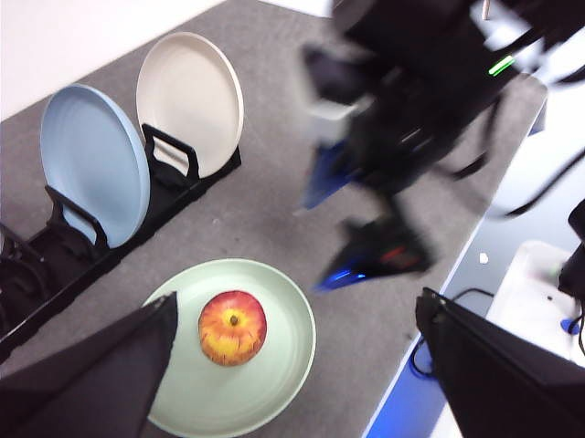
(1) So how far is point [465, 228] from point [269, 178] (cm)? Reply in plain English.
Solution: Around 28.6 centimeters, point to point.
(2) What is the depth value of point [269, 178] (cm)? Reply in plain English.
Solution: Its depth is about 62.5 centimeters.
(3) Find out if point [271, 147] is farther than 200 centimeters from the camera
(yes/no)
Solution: no
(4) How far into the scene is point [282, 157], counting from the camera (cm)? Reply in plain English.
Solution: 65.5 centimeters.
